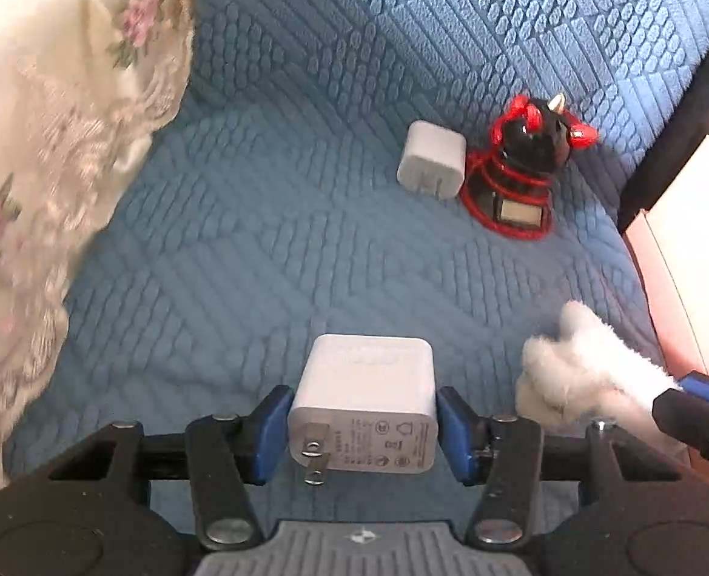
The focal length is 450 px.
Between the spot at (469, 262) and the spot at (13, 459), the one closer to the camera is the spot at (13, 459).
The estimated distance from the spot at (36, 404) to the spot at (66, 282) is 6 cm.
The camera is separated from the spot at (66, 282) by 20 cm.
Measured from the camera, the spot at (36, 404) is 16 cm away.
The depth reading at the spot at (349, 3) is 25 cm.
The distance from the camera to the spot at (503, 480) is 7 cm.
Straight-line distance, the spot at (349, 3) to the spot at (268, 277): 18 cm.
